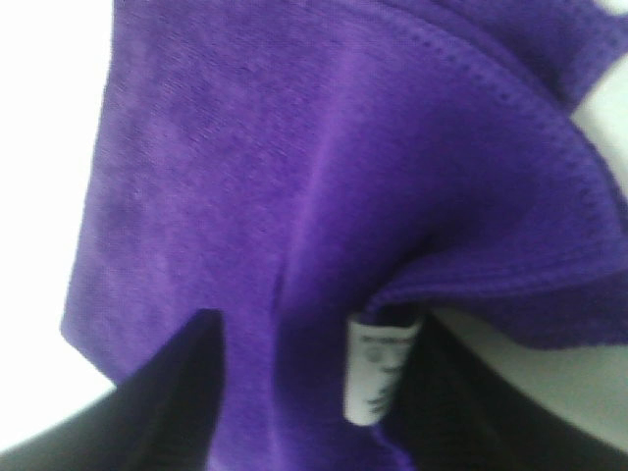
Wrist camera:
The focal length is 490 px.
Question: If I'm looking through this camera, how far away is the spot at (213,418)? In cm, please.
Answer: around 10.7 cm

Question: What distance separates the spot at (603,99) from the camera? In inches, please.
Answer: around 3.2 in

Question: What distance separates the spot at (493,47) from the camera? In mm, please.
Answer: around 86 mm

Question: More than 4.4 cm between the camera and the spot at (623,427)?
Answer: yes

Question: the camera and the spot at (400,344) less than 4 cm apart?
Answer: no

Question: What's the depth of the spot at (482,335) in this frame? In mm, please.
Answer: around 101 mm

